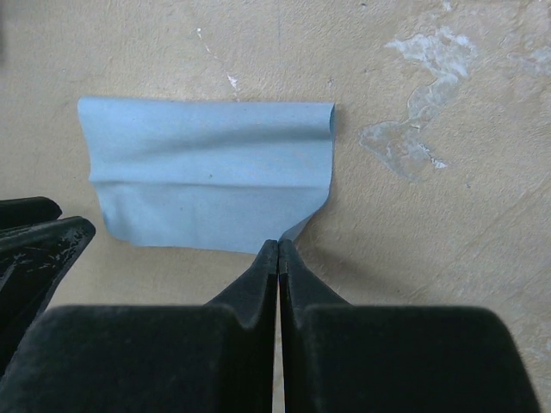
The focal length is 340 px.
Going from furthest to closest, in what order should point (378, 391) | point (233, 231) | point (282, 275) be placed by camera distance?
point (233, 231)
point (282, 275)
point (378, 391)

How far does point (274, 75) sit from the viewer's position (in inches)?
5.97

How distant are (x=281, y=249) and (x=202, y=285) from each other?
3.13 inches

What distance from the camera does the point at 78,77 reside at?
0.181 metres

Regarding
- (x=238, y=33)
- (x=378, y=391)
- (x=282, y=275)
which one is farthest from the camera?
(x=238, y=33)

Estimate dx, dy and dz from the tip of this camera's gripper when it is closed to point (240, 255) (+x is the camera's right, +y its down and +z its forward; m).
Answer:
(-0.020, 0.008, 0.029)

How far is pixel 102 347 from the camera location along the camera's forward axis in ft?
0.105

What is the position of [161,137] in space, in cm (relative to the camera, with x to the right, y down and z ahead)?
(-6.1, -3.8, 17.2)

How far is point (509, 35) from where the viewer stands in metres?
0.124

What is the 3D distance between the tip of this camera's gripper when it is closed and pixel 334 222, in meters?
0.030

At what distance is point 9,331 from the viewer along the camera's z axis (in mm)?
134

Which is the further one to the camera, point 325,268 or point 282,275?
point 325,268

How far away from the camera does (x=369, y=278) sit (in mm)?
162

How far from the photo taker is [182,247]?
0.617ft

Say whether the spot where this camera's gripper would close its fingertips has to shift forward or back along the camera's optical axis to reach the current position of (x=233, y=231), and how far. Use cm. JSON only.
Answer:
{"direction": "forward", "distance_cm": 2.6}

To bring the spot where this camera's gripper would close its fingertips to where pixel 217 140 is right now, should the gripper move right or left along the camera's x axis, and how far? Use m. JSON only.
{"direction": "left", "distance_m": 0.030}

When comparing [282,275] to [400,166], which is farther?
[400,166]

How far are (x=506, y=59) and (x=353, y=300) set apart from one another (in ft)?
0.394

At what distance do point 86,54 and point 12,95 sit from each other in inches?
2.40

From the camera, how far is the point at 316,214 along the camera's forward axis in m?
0.162

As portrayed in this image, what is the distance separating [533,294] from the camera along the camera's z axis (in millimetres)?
143

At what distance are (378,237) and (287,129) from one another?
64 mm

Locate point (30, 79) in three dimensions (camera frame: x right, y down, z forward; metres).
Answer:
(-0.143, -0.075, 0.190)

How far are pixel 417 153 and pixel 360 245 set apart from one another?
48mm

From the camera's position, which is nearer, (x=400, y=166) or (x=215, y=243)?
(x=400, y=166)

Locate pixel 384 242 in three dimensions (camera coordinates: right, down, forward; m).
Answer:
(0.047, 0.014, 0.156)

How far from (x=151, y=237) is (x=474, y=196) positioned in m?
0.165
